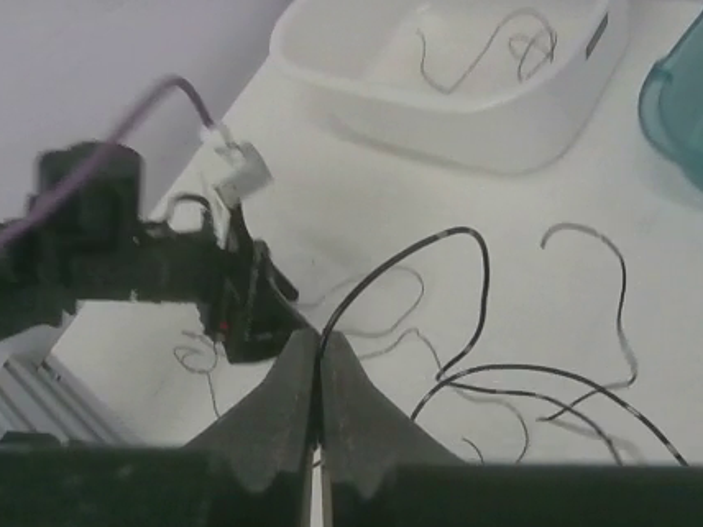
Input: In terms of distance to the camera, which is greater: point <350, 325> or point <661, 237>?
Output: Point <350, 325>.
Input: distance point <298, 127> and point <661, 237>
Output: 46.2 centimetres.
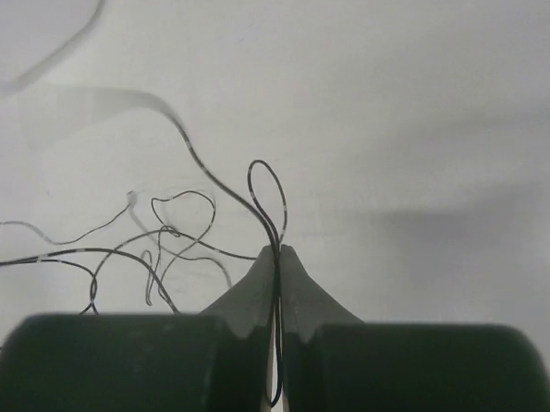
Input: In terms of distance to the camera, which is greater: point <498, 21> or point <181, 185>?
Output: Point <181, 185>.
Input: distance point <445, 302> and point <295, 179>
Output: 12.6 centimetres.
